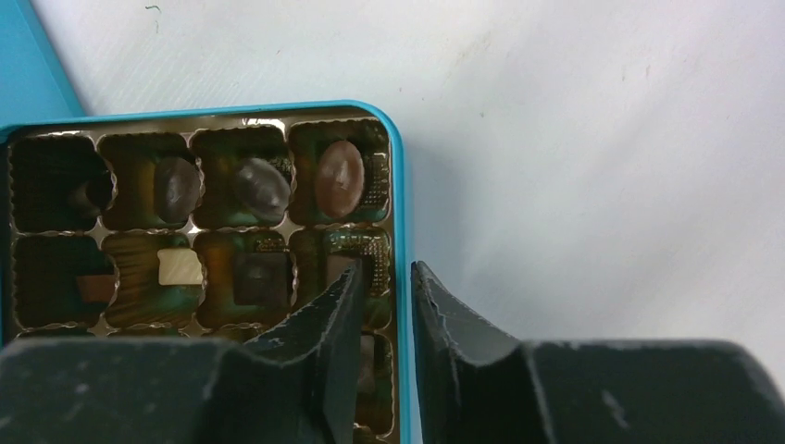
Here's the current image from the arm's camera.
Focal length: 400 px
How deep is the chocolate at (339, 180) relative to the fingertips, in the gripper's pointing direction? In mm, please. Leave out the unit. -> 38
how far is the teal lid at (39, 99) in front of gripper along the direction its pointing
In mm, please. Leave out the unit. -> 133
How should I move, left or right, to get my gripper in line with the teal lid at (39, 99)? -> left
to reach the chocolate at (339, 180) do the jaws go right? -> No.
